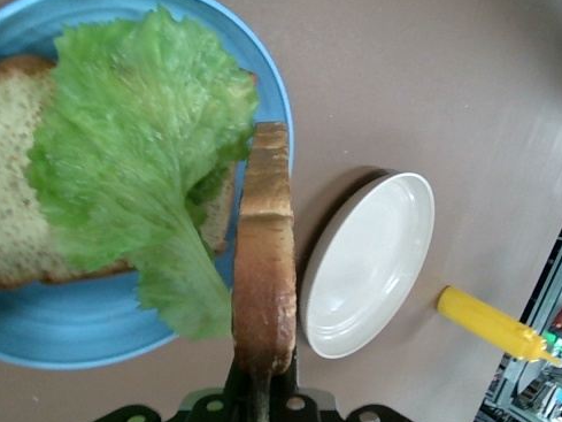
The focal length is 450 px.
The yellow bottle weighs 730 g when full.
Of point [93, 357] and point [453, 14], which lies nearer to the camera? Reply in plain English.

The nearer to the camera, of point [93, 357] and point [453, 14], is point [93, 357].

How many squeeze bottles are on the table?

There is one squeeze bottle.

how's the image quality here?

Usable, a bit soft and grainy

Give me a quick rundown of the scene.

A gripper is holding a slice of bread edge-on, next to a blue plate with bread and lettuce on it. An empty white dish and a yellow squeeze bottle are also on the brownish-grey table. Some cluttered equipment shows at the right edge.

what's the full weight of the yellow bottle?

730 g

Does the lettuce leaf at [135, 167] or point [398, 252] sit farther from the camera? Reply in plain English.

As for the lettuce leaf at [135, 167] and point [398, 252], the farther away is point [398, 252].

